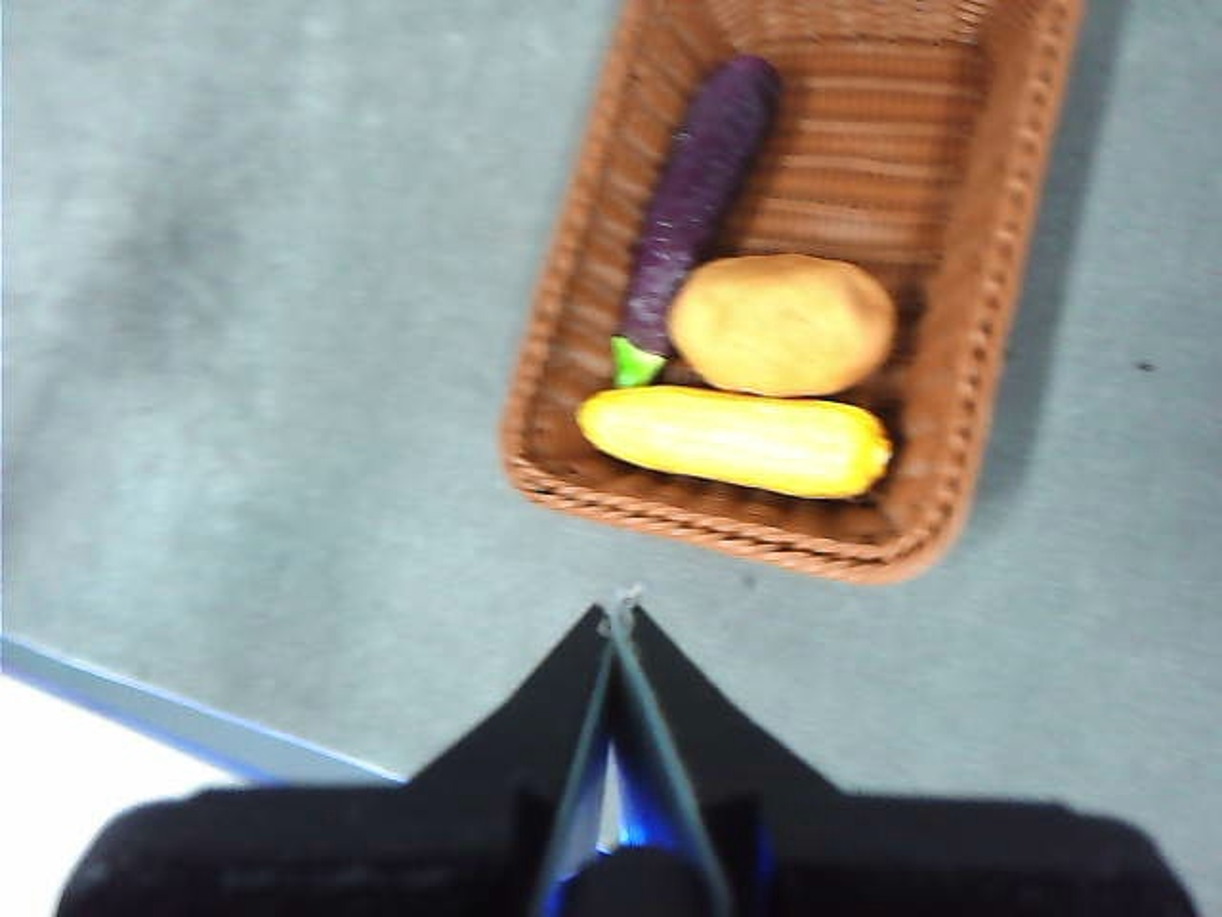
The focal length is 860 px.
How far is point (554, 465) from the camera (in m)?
0.372
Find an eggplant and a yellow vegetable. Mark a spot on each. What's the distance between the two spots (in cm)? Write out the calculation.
Eggplant: at (692, 172), depth ≈ 38.4 cm
Yellow vegetable: at (736, 440), depth ≈ 35.0 cm
Difference in the image plane ≈ 12.1 cm
Depth difference = 38.4 − 35.0 = 3.4 cm
Distance = √(difference in the image plane² + depth difference²) = √(12.1² + 3.4²) = 12.6 cm
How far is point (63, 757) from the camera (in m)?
0.484
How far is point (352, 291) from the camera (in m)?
0.491
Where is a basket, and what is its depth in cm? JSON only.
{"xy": [974, 365], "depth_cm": 31.9}
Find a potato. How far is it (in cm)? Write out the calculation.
Position in the image: (783, 325)
Edge pixels: (667, 325), (896, 325)
Size in pixels = 896 − 667 = 229 px
True size ≈ 9.3 cm
Depth = focal length × true size ÷ size in pixels = 860 × 9.3 ÷ 229 = 34.9 cm
